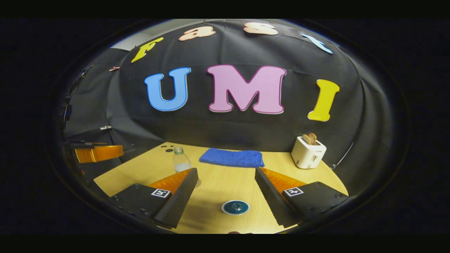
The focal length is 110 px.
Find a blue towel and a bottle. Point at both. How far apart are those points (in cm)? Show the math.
Blue towel: pixel (247, 158), depth: about 62.2 cm
Bottle: pixel (181, 162), depth: about 34.1 cm
Difference across the image: about 28.2 cm
Depth difference = 62.2 - 34.1 = 28.1 cm
Straight-line distance = sqrt(difference across the image^2 + depth difference^2) = sqrt(28.2^2 + 28.1^2) = 39.8 cm
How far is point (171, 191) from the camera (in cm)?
8.0
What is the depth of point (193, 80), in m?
0.569
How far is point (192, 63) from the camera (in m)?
0.535
